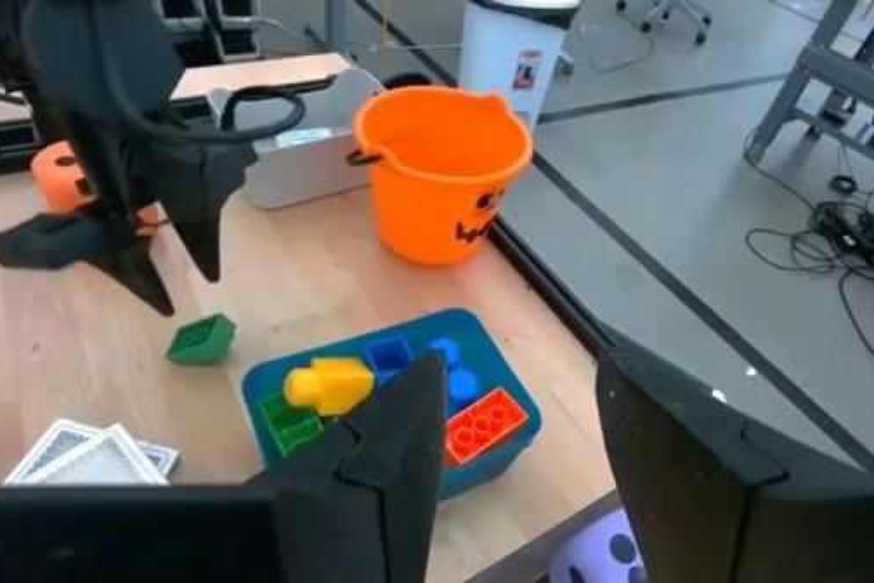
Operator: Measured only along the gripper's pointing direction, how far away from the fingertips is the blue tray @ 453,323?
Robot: Looks like 32.0 cm.
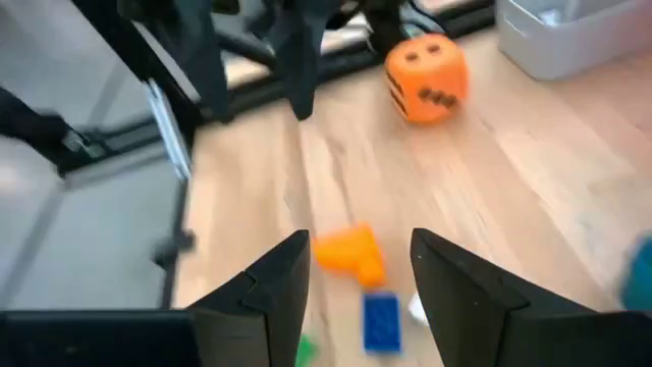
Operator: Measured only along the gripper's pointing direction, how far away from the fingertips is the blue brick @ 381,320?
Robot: Looks like 13.0 cm.
